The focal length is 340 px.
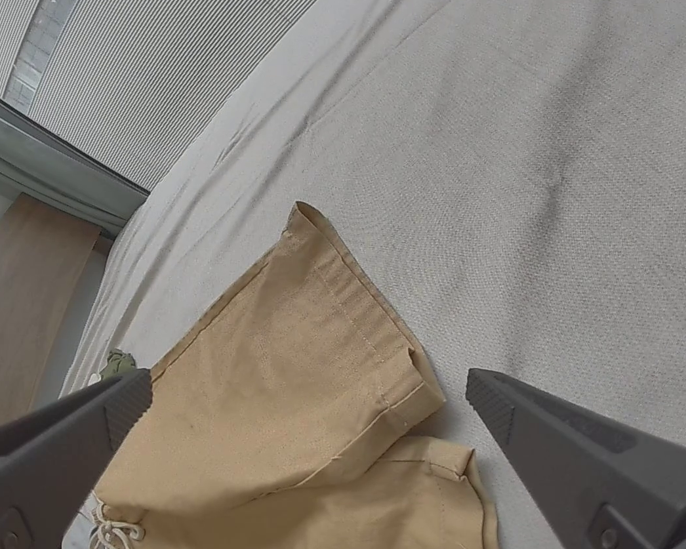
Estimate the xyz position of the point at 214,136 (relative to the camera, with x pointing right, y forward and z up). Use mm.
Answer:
(-345, 817, 363)

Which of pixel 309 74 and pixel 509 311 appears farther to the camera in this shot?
pixel 309 74

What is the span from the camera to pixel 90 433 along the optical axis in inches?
2.49

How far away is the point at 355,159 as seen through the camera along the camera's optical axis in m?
0.312

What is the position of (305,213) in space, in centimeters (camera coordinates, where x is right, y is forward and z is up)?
(-3.4, 30.3, 5.4)

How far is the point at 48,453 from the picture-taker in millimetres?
48

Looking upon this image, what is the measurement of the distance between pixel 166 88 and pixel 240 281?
1032 millimetres

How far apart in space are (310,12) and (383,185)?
0.746 metres

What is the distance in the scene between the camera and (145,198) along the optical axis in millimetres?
1209

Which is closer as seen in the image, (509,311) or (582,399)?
(582,399)

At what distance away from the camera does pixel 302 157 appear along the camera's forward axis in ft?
1.270

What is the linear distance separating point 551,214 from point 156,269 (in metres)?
0.662

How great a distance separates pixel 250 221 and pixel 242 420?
23.8 cm

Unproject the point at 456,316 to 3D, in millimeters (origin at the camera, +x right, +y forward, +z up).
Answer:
(63, 188, -24)

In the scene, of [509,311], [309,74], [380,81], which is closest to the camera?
[509,311]

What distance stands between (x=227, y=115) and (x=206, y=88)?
324 mm

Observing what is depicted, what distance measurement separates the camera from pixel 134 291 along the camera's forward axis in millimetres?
639

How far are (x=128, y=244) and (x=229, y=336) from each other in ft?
2.956

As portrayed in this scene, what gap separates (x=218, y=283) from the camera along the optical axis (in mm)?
410

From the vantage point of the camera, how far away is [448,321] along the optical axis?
191 millimetres

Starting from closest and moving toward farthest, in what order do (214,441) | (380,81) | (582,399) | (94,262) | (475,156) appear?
(582,399)
(475,156)
(214,441)
(380,81)
(94,262)

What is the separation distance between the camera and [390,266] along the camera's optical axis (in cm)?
23.6

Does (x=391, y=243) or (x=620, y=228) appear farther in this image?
(x=391, y=243)
